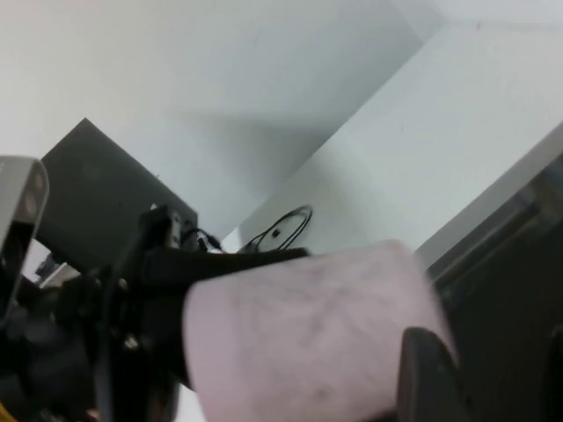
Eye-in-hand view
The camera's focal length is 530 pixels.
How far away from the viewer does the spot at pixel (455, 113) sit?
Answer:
~36.4 in
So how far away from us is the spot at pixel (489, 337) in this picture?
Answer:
~23.5 in
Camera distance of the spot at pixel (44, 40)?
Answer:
~41.2 in
